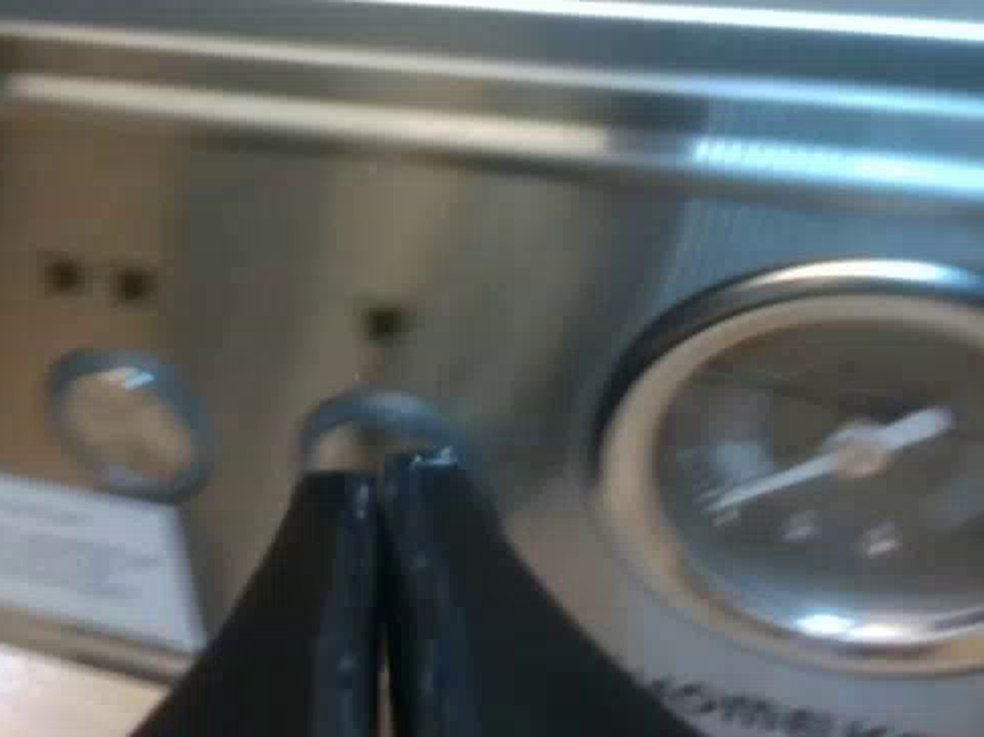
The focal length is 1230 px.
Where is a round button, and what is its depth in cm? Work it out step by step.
Location: (130, 422)
Opposite edges: (72, 355), (192, 493)
Span in the image = sqrt((192 - 72)^2 + (493 - 355)^2) = 183 px
Real span ≈ 2.1 cm
Distance = focal length * real span / span in the image = 1230 * 2.1 / 183 = 14.1 cm
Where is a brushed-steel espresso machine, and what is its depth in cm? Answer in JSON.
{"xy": [142, 124], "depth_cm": 11.2}
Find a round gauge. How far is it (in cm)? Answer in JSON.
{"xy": [800, 458], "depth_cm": 11.4}
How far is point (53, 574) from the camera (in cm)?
15.6
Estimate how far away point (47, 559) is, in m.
0.15
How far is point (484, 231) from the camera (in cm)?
10.7
